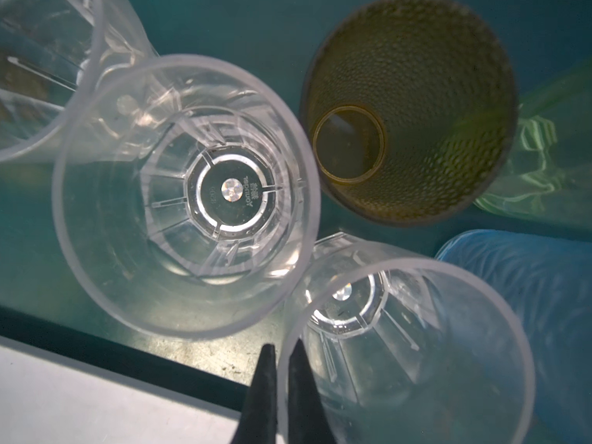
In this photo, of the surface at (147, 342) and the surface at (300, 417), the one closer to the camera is the surface at (300, 417).
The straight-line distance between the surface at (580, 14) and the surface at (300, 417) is 259 mm.
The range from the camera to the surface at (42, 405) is 171 mm.
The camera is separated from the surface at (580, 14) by 169 mm.
